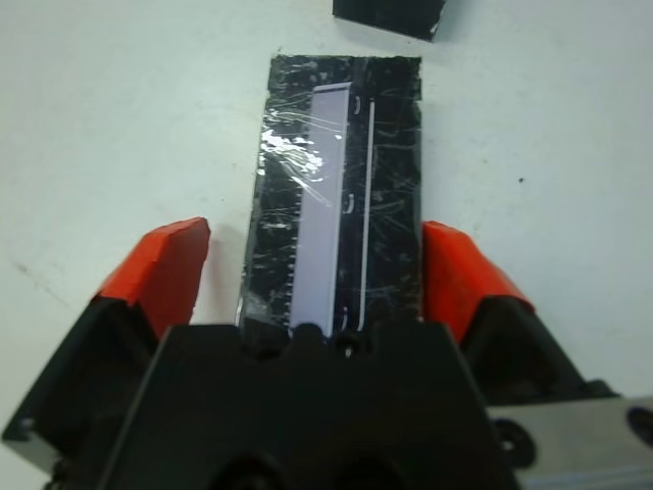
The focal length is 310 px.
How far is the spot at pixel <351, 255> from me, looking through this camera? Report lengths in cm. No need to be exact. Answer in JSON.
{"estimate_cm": 10}
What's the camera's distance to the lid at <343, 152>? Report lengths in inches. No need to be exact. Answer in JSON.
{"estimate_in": 4}
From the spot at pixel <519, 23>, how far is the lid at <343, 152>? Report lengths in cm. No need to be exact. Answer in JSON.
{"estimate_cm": 12}
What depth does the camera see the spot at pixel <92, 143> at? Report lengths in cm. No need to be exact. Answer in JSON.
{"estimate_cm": 14}
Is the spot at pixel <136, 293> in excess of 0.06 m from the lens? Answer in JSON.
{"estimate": true}
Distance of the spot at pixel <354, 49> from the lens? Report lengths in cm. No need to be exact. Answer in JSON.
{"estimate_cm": 14}
